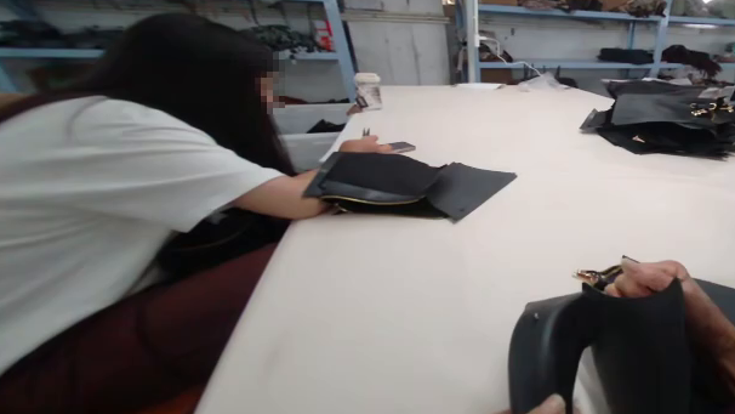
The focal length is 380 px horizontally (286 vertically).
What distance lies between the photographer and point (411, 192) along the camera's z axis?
29.56 inches

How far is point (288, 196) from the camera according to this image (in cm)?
74.2

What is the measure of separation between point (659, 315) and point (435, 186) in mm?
482

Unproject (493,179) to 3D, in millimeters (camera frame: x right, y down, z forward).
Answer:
(236, -71, 777)

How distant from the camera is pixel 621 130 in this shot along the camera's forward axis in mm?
956

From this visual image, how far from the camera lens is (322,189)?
2.479 feet

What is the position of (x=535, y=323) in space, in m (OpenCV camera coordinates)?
(0.110, 0.113, 0.264)

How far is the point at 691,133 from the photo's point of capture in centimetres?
79.7

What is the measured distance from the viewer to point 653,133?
2.825 ft

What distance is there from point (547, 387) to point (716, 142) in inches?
35.69

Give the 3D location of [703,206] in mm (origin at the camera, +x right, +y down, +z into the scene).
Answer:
(561, 15, 514)

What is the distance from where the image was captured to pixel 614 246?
46.7cm

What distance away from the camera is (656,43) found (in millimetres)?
2681

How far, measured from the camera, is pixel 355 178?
78.4 cm
